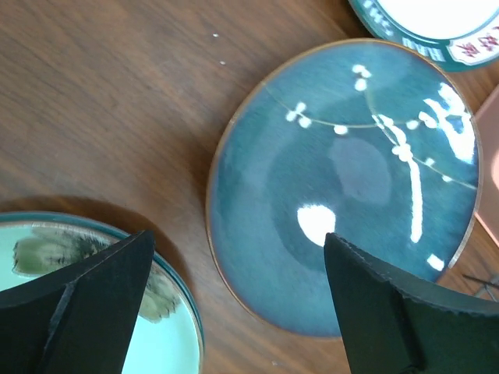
Q: Is the dark teal plate at pixel (x=352, y=144) neither right of the centre nor in the exact middle of the photo?
A: no
Q: The dark teal plate at pixel (x=352, y=144) lands on which side, right or left, if the image is flipped top-to-bottom?
A: right
Q: Does the part of the green-rimmed plate at pixel (x=454, y=34) fall inside the right half of the frame?
A: yes
